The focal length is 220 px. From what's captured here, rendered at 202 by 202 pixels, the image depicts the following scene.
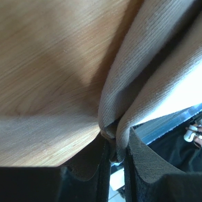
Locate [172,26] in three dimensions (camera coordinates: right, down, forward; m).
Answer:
(0.021, -0.022, 0.064)

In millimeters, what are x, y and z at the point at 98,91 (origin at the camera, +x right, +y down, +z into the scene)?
(-1, -4, 95)

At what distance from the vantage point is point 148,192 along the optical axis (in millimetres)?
43

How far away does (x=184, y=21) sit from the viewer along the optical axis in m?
0.07

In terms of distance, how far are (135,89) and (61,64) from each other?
35 millimetres

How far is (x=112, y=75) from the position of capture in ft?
0.26

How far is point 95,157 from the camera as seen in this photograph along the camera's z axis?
0.289 feet

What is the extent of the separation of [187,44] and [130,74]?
21 mm

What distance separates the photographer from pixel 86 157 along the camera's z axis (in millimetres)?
88

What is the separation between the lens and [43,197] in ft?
0.10

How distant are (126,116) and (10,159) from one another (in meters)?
0.06

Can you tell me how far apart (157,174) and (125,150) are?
3.2 cm

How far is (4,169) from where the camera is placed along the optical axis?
0.113 feet

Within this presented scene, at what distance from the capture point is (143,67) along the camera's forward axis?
76 mm

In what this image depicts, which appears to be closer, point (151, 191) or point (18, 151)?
point (151, 191)

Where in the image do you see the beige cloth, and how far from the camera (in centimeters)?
(164, 65), 7.7 centimeters

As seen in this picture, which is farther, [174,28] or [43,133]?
[43,133]

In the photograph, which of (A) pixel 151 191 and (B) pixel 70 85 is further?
(B) pixel 70 85
